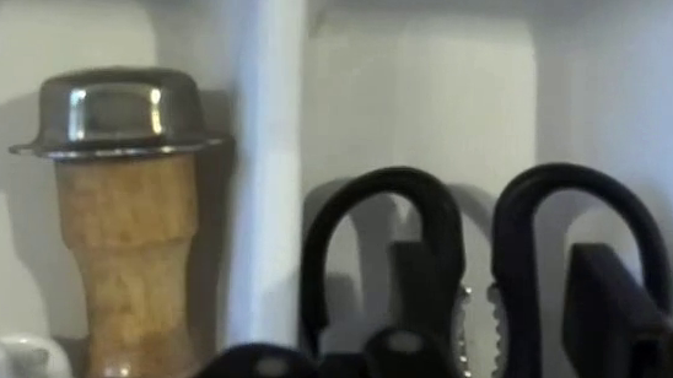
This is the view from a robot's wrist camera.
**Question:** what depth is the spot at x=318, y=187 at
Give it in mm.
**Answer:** 227mm

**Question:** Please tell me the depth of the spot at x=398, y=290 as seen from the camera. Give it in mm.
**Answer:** 146mm

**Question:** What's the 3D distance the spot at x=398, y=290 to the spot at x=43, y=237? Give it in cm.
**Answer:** 10.4cm

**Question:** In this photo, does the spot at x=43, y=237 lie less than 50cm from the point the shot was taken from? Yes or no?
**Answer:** yes

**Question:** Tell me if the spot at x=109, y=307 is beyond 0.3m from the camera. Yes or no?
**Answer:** no

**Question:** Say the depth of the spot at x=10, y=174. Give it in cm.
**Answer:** 21.2cm

